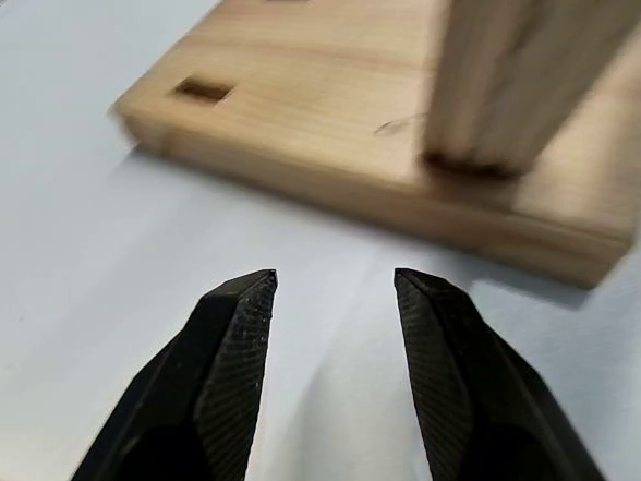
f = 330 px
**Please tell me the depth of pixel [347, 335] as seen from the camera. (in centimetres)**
Approx. 12 centimetres

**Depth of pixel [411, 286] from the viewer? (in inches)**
Approx. 3 inches

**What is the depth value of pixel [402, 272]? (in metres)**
Approx. 0.09 metres

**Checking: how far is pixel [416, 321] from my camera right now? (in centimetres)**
Approx. 8 centimetres

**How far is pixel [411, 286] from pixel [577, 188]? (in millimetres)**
Approx. 74 millimetres

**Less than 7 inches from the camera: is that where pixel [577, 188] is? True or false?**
True

